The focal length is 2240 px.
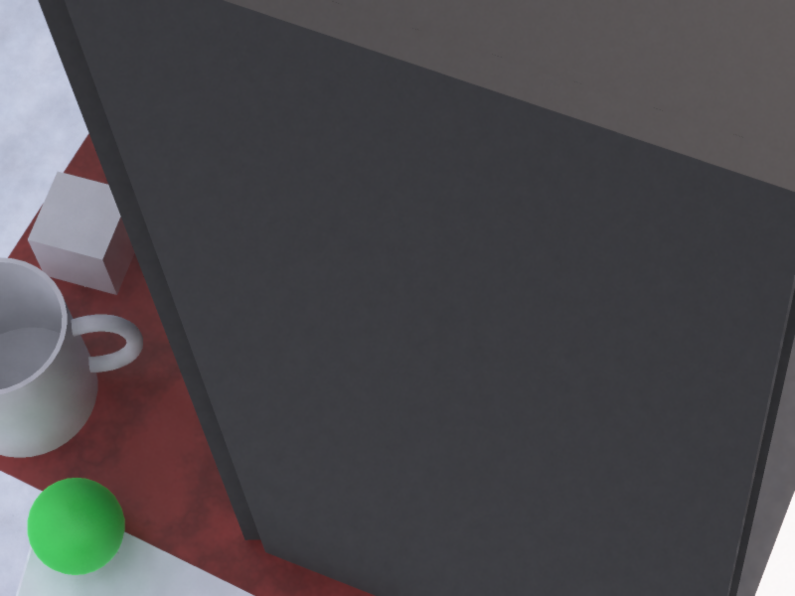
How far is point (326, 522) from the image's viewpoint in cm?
122.1

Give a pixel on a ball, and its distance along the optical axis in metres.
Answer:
(76, 525), 1.282 metres

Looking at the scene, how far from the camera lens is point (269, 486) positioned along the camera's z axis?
1204 millimetres

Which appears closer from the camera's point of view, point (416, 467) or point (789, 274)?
point (789, 274)

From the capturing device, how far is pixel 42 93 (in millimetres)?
2423

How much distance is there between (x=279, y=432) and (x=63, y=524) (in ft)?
0.73

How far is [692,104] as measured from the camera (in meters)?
0.71

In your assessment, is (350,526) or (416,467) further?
(350,526)

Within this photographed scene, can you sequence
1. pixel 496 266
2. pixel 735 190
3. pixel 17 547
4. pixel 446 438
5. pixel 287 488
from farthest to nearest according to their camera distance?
pixel 17 547 → pixel 287 488 → pixel 446 438 → pixel 496 266 → pixel 735 190

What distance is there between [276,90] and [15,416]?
571 mm

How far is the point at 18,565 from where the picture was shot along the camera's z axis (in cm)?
219.0

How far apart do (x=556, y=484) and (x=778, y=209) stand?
0.33 m

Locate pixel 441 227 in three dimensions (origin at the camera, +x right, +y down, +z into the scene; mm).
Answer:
(16, -26, 828)

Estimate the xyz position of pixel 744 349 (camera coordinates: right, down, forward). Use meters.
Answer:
(0.126, 0.019, 0.811)

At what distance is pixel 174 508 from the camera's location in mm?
1342

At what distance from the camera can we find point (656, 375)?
86.5cm

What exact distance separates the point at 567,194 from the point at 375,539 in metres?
0.48

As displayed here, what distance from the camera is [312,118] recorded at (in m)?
0.79
